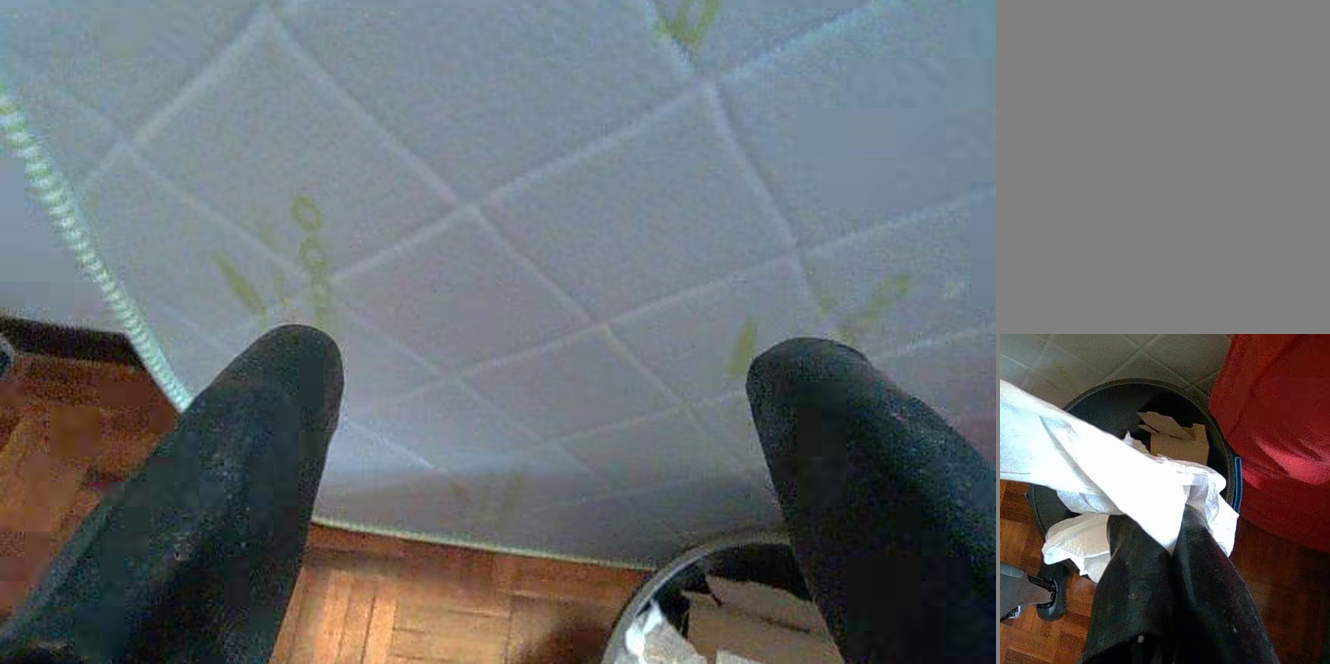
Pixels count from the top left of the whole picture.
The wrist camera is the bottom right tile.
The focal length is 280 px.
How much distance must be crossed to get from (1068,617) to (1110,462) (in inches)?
27.60

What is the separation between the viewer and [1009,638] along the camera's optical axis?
2.206 feet

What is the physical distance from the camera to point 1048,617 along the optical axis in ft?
1.961

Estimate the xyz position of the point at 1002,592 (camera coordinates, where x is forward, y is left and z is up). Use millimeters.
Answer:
(422, 256, -147)

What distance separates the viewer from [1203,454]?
0.421 metres

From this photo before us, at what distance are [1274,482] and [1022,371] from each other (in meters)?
0.509

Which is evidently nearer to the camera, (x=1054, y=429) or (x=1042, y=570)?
(x=1054, y=429)

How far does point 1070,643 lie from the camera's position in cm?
64.9

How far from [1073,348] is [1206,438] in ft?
0.837

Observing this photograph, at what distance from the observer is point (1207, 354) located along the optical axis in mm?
384

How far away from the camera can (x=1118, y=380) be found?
15.22 inches

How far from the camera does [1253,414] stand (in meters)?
0.250

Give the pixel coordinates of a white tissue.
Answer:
(1075, 464)

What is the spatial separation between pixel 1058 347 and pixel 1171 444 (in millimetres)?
241

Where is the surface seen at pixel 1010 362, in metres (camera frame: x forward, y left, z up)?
(0.502, 0.292, 0.258)

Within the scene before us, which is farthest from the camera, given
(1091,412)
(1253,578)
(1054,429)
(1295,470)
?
(1253,578)

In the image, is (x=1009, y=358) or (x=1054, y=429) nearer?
(x=1054, y=429)

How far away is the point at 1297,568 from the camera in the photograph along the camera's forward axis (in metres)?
0.609
